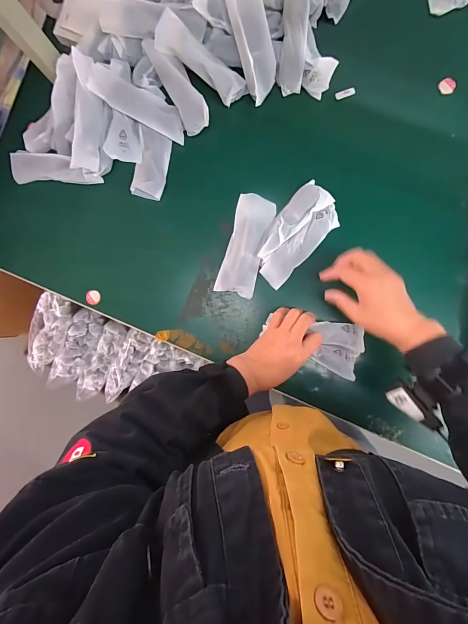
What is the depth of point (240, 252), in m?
0.493
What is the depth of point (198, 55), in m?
0.471
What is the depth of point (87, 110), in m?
0.474
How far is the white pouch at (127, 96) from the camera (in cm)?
49.4
